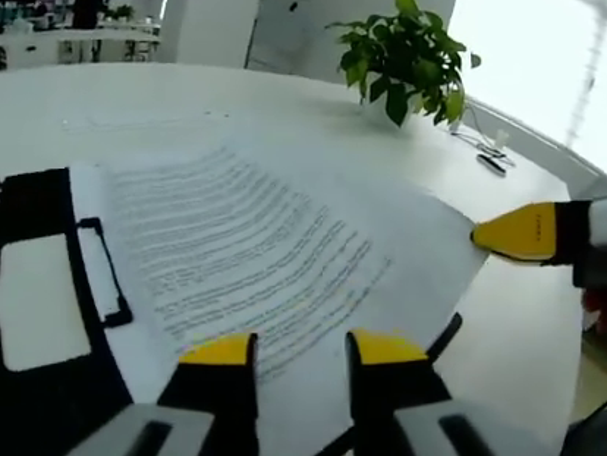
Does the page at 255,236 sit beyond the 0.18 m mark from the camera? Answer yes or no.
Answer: Yes.
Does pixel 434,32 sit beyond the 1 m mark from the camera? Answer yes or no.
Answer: No.
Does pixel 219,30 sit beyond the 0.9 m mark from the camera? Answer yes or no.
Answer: Yes.
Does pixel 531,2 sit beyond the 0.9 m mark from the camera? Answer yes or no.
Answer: Yes.
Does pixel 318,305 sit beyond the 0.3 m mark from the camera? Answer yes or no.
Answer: No.
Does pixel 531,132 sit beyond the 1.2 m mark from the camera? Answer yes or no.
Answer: Yes.
